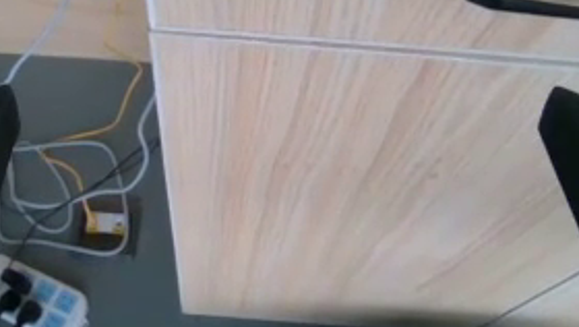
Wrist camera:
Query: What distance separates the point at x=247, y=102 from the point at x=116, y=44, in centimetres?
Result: I get 73.3 cm.
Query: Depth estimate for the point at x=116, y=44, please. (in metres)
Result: 1.131 m.
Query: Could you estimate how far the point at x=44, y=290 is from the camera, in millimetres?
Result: Maybe 1014 mm.
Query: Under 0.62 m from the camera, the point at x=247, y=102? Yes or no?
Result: yes
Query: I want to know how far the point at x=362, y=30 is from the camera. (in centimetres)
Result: About 39.3 cm from the camera.
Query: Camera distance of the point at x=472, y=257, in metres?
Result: That's 0.745 m.
